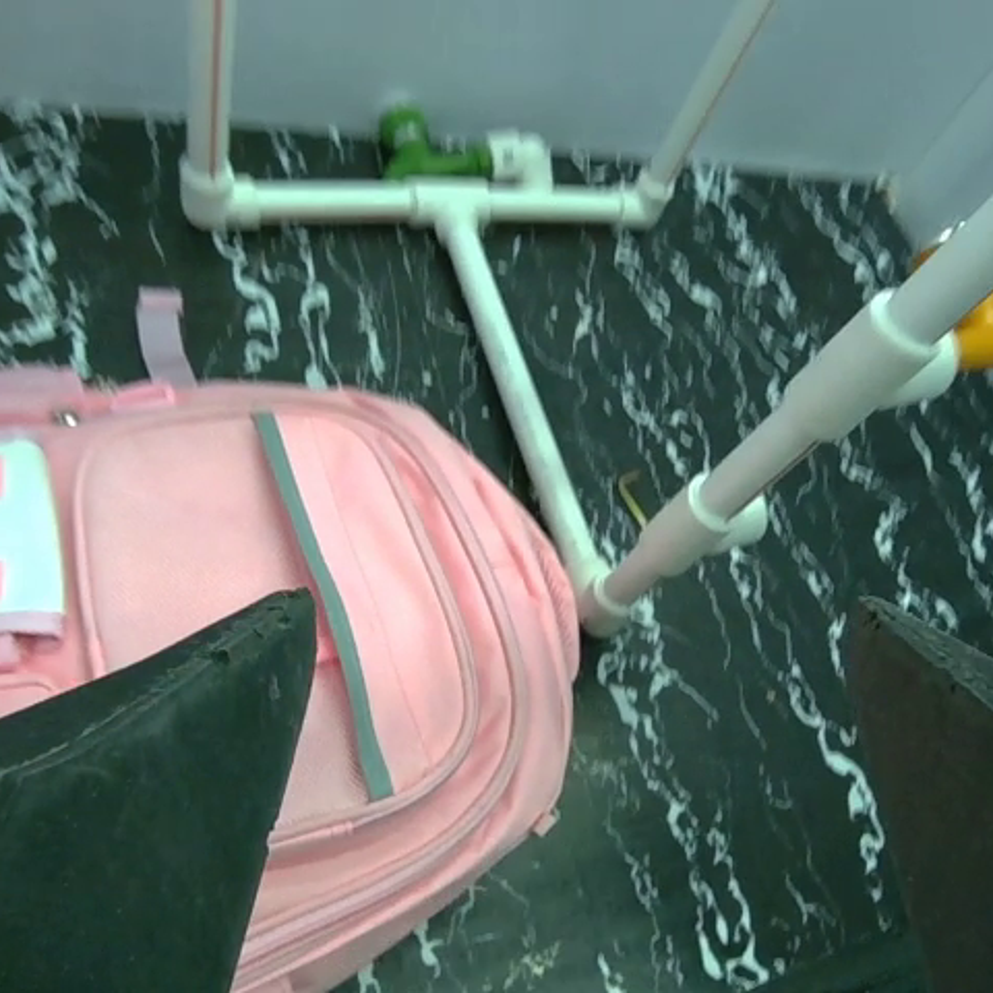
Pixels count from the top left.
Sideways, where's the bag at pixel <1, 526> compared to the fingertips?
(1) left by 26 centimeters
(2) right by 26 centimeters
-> (1)
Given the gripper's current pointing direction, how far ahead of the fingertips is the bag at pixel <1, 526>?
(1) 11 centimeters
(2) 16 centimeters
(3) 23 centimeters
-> (2)
